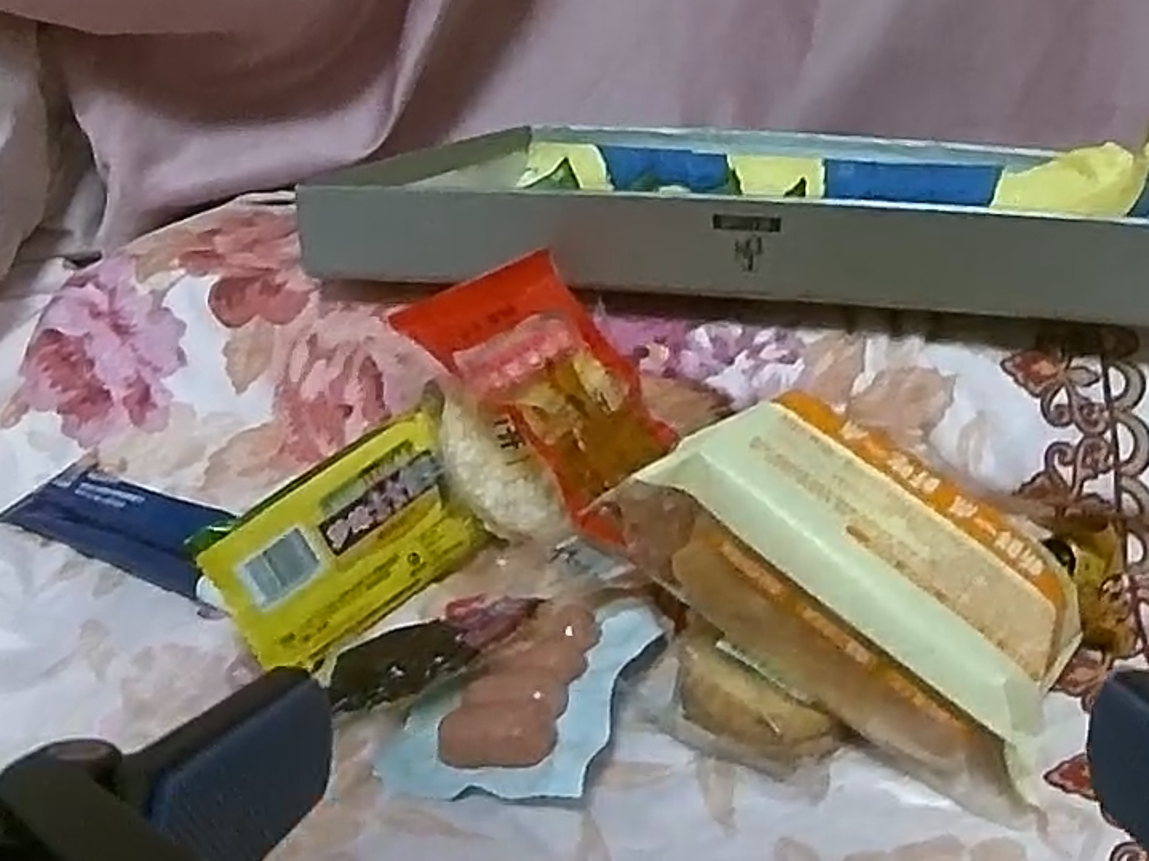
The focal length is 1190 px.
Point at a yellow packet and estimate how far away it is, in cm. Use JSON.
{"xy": [361, 529], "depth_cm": 36.5}
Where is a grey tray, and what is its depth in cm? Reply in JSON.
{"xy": [424, 219], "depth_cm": 42.0}
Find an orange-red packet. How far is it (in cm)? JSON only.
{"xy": [513, 334], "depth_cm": 39.6}
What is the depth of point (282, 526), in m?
0.347
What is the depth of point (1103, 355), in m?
0.410
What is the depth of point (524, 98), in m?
0.738
